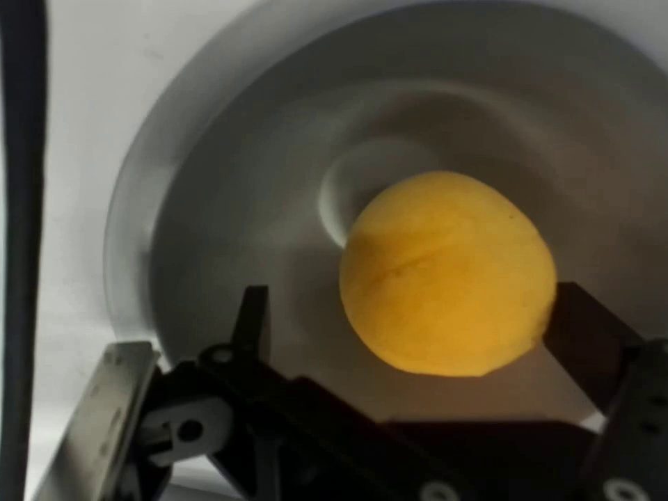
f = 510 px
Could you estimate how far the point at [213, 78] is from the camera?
10.4 centimetres
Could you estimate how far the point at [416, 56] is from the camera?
11.2 centimetres
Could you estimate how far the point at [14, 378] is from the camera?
13.7 centimetres
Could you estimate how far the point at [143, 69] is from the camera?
10.4 centimetres
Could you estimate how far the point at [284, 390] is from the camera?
9.5 centimetres
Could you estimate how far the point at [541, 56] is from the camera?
11.3 centimetres
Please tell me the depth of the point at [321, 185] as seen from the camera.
13.4 centimetres
